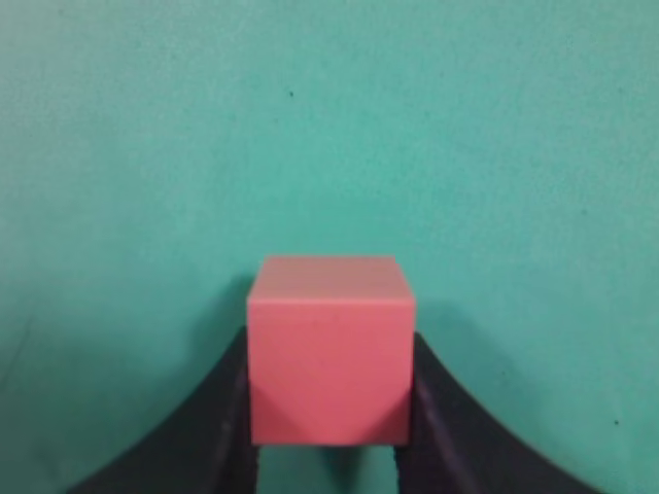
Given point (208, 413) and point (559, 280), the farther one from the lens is point (559, 280).
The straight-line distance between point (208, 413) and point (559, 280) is 11 cm.
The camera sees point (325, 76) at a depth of 15 cm.
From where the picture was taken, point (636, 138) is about 15 cm away.
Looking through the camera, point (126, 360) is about 15 cm away.
